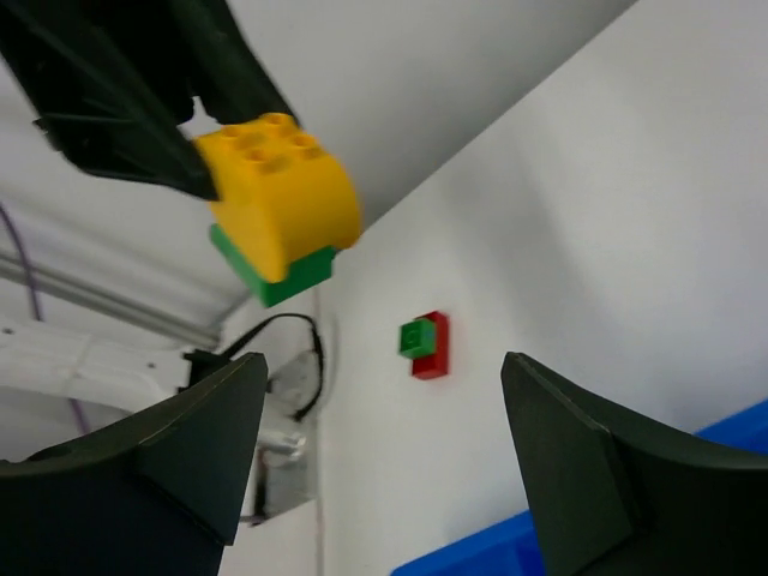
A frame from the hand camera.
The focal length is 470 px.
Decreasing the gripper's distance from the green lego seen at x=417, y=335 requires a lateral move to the right.
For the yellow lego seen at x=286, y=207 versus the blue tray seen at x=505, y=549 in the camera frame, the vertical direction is up.
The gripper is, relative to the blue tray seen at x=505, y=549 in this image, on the left.
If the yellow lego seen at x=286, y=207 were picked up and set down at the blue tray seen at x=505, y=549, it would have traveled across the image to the right.
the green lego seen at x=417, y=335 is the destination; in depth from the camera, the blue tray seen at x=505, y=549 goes farther
